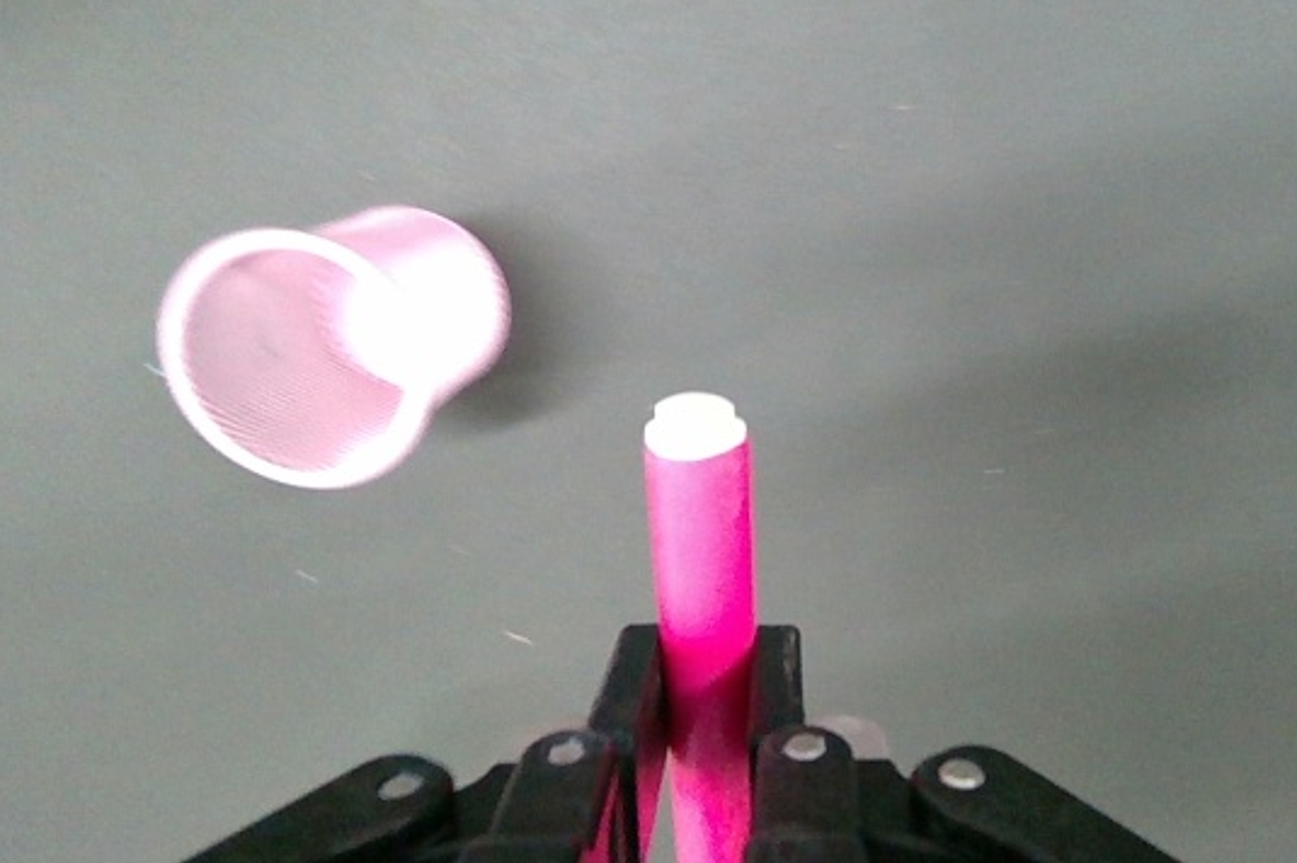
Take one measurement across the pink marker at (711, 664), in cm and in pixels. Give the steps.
Physical size ~ 1.4 cm
Edges: (665, 666), (753, 664)
Size in the image = sqrt((753 - 665)**2 + (666 - 664)**2) = 88 px
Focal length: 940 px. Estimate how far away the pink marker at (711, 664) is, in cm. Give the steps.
Distance from the camera = focal length * physical size / size in the image = 940 * 1.4 / 88 = 15.0 cm
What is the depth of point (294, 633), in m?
0.456
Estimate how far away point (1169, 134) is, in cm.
36.9
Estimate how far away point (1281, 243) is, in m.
0.379
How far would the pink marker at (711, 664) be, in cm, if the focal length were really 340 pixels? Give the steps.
Distance from the camera = focal length * physical size / size in the image = 340 * 1.4 / 88 = 5.4 cm
